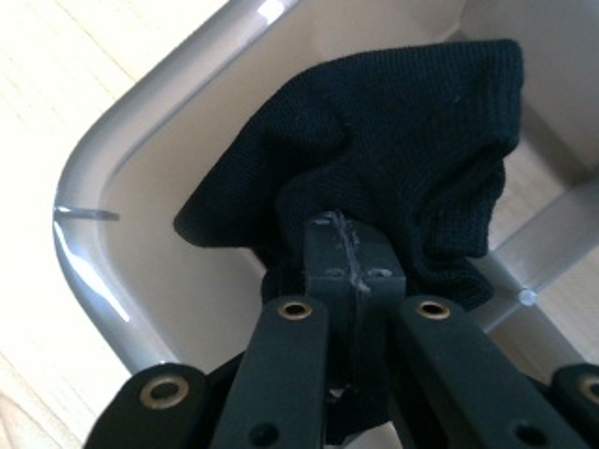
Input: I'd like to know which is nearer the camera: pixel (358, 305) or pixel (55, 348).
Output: pixel (358, 305)
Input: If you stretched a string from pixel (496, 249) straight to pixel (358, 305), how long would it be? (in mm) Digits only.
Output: 84
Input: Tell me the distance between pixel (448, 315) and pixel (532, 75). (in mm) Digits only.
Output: 102
